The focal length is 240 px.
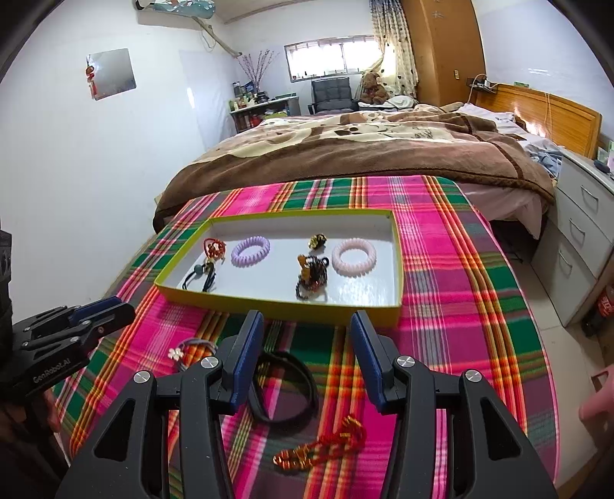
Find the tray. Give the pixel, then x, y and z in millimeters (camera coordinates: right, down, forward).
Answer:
(277, 304), at (-24, 41, 202)

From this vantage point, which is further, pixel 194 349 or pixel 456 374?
pixel 194 349

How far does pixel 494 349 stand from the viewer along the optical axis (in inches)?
5.74

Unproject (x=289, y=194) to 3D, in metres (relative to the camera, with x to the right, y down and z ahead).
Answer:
(-0.030, -0.120, 0.441)

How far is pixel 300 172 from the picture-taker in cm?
75.1

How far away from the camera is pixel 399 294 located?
18.4cm

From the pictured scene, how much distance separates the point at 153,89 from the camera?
1.212m

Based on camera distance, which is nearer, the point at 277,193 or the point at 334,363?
the point at 334,363

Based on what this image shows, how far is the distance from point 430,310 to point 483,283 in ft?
0.248

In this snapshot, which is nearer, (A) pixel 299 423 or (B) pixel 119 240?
(A) pixel 299 423

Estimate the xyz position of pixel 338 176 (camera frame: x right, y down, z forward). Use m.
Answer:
(0.106, -0.259, 0.721)

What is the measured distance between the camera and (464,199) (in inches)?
12.94

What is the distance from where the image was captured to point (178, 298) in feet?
0.827

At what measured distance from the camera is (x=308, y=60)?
2150 mm

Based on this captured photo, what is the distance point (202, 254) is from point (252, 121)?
2702 mm

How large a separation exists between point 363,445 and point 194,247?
32.3 cm

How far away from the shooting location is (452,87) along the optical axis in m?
1.388

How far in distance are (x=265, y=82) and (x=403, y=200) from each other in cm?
297.8
